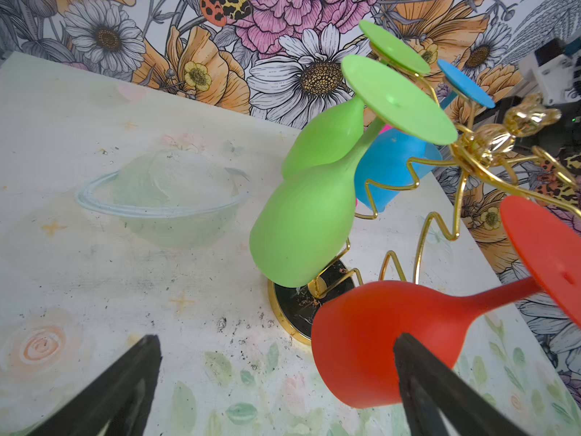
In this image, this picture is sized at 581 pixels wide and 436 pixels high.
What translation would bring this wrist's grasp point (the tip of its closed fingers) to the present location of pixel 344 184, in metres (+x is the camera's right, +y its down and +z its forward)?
(0.044, -0.071, 0.083)

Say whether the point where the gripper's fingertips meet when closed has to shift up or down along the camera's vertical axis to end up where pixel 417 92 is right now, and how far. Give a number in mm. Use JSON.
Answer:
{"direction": "up", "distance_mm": 123}

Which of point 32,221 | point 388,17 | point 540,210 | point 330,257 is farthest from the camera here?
point 388,17

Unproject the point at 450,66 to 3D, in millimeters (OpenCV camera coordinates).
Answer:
(180, -160, 281)

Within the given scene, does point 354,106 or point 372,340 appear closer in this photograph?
point 372,340

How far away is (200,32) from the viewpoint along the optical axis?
0.466 meters

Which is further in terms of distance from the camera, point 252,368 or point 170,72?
point 170,72

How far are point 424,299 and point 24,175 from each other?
1.588 ft

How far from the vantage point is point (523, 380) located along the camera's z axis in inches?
20.45

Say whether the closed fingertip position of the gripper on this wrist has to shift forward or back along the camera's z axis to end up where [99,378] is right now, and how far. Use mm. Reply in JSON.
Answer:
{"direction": "back", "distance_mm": 27}

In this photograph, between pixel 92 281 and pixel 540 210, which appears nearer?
pixel 540 210

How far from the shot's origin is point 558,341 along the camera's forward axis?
0.638m

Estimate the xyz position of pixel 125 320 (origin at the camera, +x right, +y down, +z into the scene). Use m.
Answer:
(-0.196, 0.113, 0.284)

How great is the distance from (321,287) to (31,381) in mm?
348

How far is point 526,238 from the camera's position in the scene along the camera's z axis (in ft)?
0.367

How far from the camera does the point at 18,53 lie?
1.339ft

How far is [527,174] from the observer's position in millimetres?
709

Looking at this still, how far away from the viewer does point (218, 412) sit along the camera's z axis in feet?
0.921

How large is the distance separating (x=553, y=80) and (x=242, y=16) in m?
0.512

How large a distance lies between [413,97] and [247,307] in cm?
31.0

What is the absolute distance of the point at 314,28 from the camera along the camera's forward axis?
0.500 m

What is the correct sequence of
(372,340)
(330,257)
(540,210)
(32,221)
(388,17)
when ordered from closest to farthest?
(540,210) → (372,340) → (330,257) → (32,221) → (388,17)

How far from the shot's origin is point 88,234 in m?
0.313

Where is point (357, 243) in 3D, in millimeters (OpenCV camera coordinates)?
(140, 49, 523)

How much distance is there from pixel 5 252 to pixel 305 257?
1.131 ft

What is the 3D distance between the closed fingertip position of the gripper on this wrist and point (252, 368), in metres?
0.262

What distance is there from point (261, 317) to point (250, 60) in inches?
19.22
